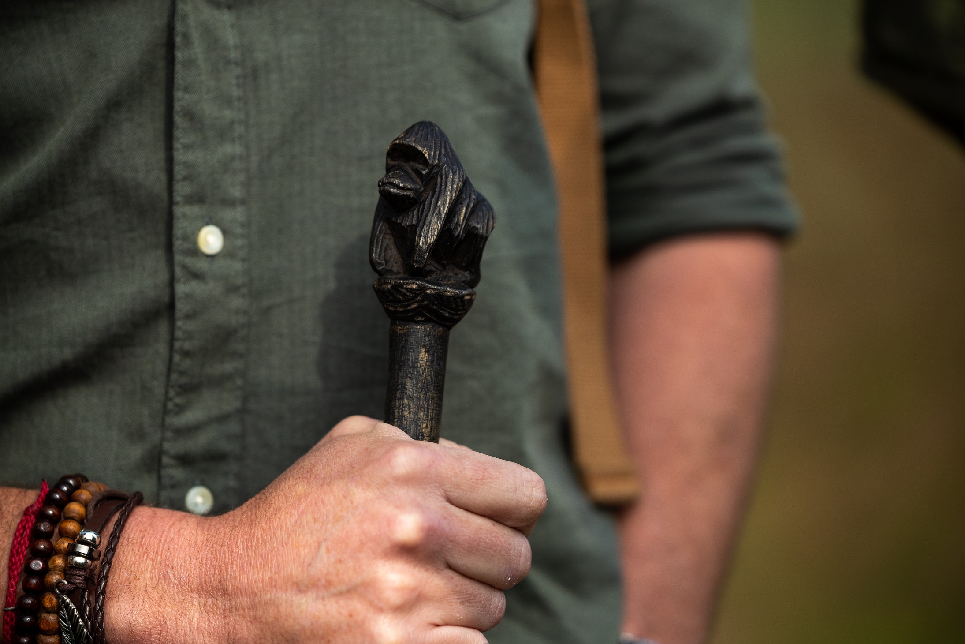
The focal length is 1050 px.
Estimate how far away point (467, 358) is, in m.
0.473
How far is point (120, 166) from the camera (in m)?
0.425
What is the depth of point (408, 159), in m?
0.378
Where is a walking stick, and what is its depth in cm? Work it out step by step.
Pixel: (424, 268)
Edges: (418, 439), (432, 124)
Apparent size = √((432 - 418)² + (439 - 124)²) = 315 px
Physical size ≈ 11.3 cm
Depth = focal length × physical size / apparent size = 1050 × 11.3 / 315 = 37.7 cm
